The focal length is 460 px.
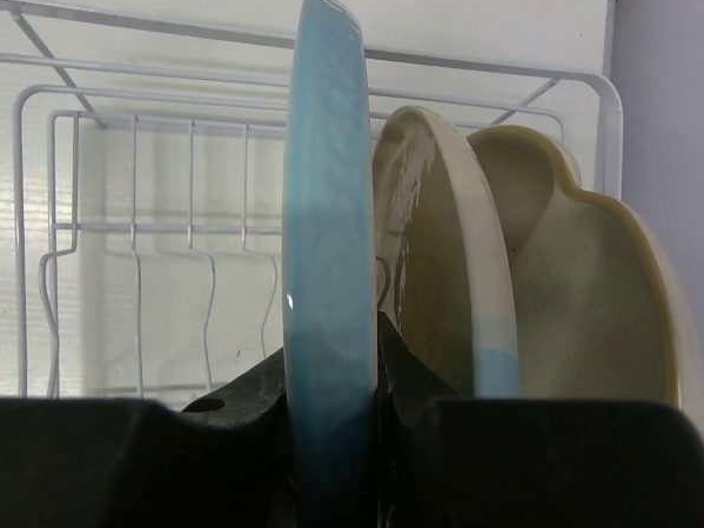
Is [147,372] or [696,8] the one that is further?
[696,8]

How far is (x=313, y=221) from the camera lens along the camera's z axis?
8.1cm

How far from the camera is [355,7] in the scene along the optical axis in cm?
30.7

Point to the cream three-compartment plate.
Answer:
(594, 314)

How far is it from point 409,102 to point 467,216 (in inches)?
8.21

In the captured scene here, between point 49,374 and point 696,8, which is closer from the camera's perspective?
point 49,374

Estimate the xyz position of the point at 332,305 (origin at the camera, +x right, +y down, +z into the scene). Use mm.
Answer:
(-3, 7, 80)

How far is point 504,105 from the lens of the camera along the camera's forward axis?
0.308 metres

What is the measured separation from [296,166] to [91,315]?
9.83 inches

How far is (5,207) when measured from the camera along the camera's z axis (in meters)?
0.266

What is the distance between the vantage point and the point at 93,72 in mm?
272

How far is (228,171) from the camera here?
0.965 feet

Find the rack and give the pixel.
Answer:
(136,219)

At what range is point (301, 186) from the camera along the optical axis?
0.270 feet

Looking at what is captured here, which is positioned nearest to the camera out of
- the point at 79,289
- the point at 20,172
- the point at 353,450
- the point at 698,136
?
the point at 353,450

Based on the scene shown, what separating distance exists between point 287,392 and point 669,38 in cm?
41.6

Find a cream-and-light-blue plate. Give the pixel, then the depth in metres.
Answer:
(329,254), 0.081 metres

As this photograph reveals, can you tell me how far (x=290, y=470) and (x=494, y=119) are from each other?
0.312m

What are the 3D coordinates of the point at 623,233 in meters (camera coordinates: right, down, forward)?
(0.076, -0.009, 0.127)

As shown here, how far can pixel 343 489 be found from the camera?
0.080 meters
